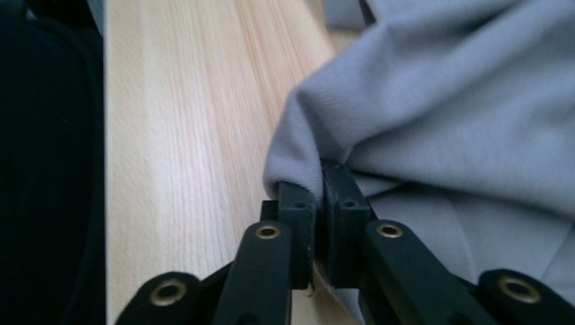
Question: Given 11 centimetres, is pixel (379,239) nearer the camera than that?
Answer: yes

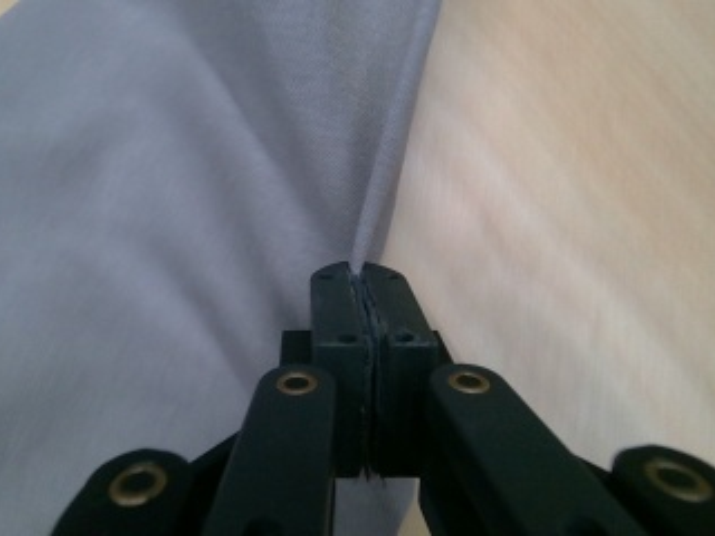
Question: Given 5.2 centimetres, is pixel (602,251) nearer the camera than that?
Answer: no

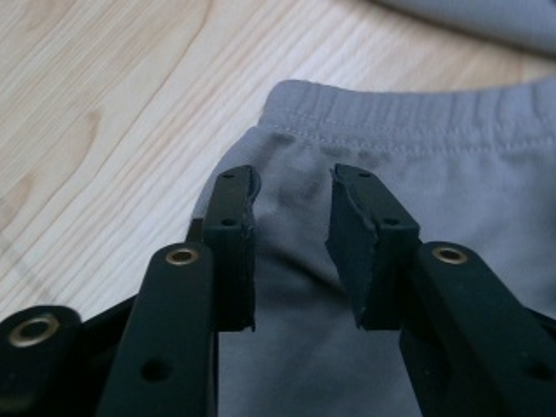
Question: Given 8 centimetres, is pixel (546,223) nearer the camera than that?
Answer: no

